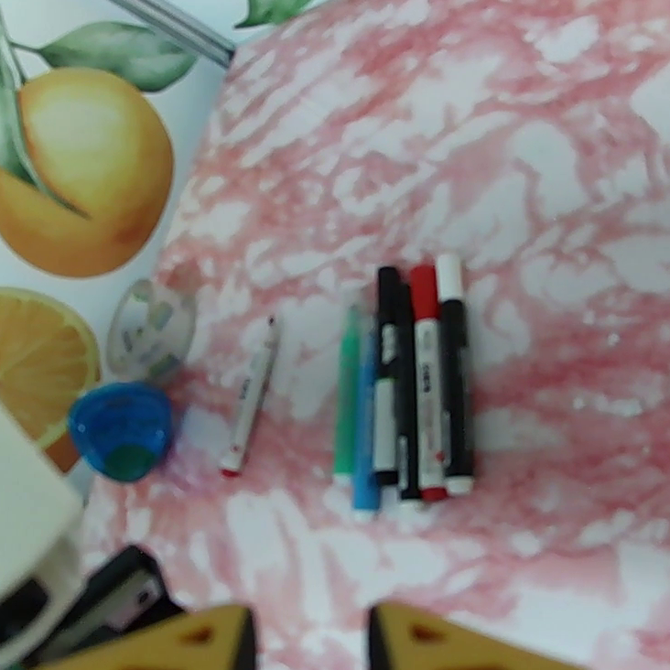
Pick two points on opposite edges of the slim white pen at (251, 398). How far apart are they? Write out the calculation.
Real size ≈ 13.0 cm
Opposite edges: (228, 475), (276, 319)
Apparent size = sqrt((276 - 228)^2 + (475 - 319)^2) = 163 px
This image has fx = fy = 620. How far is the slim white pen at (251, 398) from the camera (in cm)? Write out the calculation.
Distance from the camera = focal length * real size / apparent size = 620 * 13.0 / 163 = 49.4 cm
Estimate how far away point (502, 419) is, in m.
0.318
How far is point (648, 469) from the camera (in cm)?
24.8
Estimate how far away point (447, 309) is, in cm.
35.3
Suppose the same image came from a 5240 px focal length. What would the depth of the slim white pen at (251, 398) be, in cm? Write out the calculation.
Distance from the camera = focal length * real size / apparent size = 5240 * 13.0 / 163 = 417.9 cm
